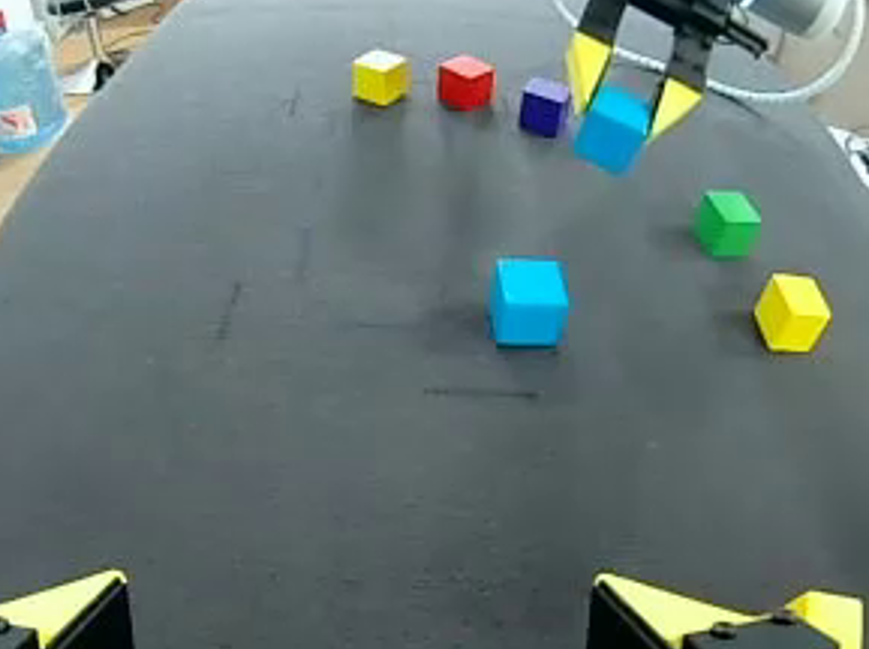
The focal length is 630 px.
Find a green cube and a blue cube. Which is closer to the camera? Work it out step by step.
Green cube: pixel (726, 217), depth ≈ 32.2 cm
Blue cube: pixel (530, 292), depth ≈ 28.4 cm
Compare the depths: 28.4 < 32.2
Answer: blue cube
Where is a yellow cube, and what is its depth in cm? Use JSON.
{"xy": [792, 310], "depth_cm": 27.5}
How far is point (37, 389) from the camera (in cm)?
29.1
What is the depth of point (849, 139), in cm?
151.3
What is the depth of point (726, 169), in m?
0.407
